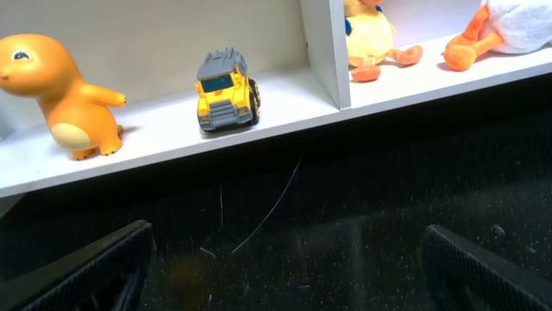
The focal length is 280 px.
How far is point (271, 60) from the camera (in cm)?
45.3
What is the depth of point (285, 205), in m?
0.330
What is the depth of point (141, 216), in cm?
37.2
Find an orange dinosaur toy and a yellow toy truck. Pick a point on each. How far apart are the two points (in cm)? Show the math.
Orange dinosaur toy: pixel (40, 76), depth ≈ 26.5 cm
Yellow toy truck: pixel (228, 103), depth ≈ 28.1 cm
Offset in the image plane ≈ 18.0 cm
Depth offset = 28.1 - 26.5 = 1.6 cm
Distance = sqrt(offset in the image plane^2 + depth offset^2) = sqrt(18.0^2 + 1.6^2) = 18.1 cm
